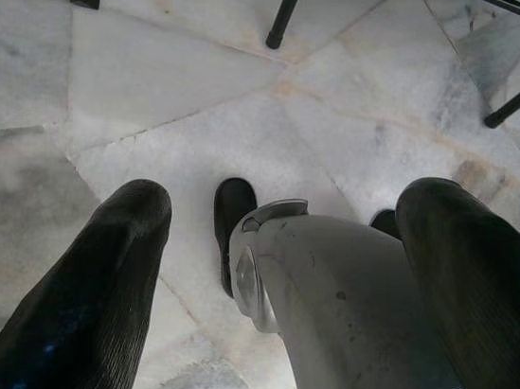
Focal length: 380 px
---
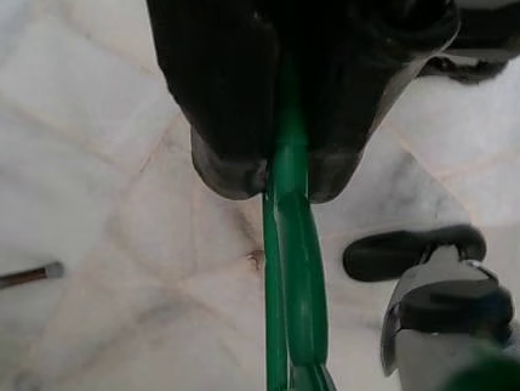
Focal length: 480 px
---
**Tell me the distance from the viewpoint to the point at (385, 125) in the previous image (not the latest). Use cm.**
62.6cm

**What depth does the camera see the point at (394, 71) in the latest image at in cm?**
6.4cm

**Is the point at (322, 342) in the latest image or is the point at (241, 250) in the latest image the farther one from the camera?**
the point at (241, 250) in the latest image

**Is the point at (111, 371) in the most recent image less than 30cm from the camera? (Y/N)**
N

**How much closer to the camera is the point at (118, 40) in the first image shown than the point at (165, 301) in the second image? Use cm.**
15.6cm

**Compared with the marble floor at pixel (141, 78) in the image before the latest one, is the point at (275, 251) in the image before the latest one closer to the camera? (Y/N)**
Y

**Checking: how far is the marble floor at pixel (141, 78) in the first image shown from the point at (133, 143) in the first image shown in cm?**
10.0cm

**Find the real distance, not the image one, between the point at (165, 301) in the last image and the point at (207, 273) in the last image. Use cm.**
8.0cm

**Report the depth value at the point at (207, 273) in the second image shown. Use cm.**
70.7cm

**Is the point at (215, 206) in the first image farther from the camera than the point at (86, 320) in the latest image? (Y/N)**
N

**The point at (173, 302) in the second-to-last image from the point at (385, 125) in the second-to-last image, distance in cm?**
44.2cm

